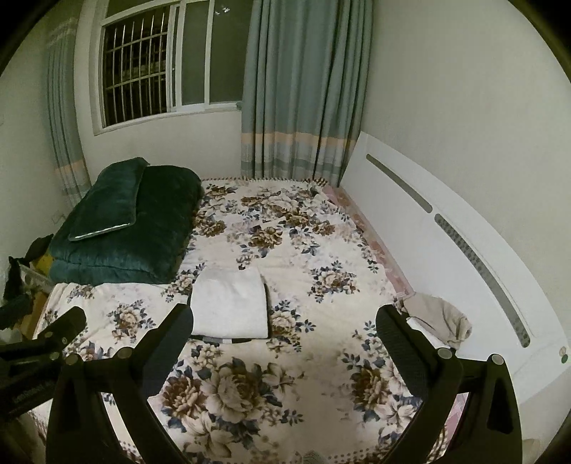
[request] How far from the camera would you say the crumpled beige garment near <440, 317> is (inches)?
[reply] 25.4
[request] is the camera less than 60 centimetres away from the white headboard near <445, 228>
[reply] no
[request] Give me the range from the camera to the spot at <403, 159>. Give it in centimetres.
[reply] 101.1
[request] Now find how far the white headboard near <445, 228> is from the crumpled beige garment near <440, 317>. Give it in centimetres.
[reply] 37.0
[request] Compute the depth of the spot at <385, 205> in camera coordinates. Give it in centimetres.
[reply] 114.6
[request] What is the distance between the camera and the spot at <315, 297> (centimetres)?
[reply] 80.9
